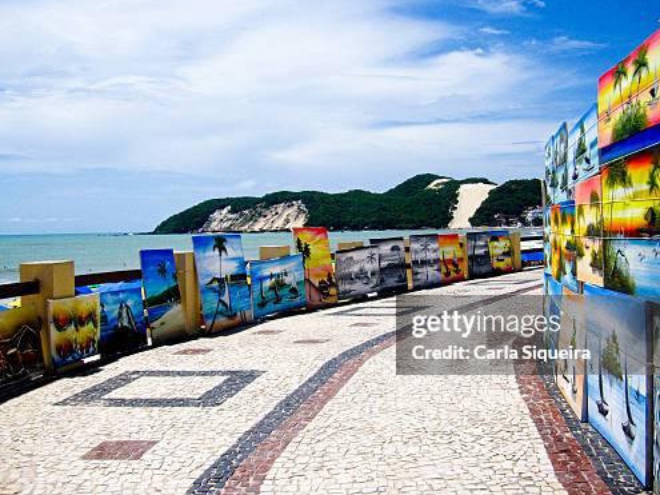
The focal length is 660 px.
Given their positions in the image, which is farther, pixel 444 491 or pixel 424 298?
pixel 424 298

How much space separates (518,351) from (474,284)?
10.9m

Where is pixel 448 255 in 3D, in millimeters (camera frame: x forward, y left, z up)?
(21979, -3962, -265)

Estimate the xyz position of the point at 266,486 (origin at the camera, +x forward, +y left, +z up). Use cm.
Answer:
(497, 48, -179)

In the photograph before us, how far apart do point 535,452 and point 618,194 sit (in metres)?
2.25

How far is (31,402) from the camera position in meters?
7.64

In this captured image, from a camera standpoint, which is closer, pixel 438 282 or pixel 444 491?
pixel 444 491

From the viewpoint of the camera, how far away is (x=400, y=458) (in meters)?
5.47

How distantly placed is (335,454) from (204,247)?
7826 mm

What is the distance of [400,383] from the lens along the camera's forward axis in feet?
26.5

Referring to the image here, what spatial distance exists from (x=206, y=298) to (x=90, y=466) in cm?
722

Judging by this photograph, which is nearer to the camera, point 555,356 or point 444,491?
point 444,491

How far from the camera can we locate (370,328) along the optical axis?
41.1ft

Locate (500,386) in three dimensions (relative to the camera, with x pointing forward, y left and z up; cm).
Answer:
(787, -203, -165)

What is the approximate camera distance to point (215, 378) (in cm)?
868

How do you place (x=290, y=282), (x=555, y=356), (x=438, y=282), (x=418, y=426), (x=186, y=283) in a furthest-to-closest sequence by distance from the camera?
(x=438, y=282) → (x=290, y=282) → (x=186, y=283) → (x=555, y=356) → (x=418, y=426)

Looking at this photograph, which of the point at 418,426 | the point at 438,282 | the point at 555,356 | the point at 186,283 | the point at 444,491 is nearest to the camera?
the point at 444,491

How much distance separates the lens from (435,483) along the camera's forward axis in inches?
194

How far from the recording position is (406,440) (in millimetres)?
5911

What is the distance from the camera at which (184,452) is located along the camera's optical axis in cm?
576

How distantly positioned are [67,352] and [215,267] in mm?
4183

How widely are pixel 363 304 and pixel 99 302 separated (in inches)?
326

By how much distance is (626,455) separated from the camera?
5.12 meters
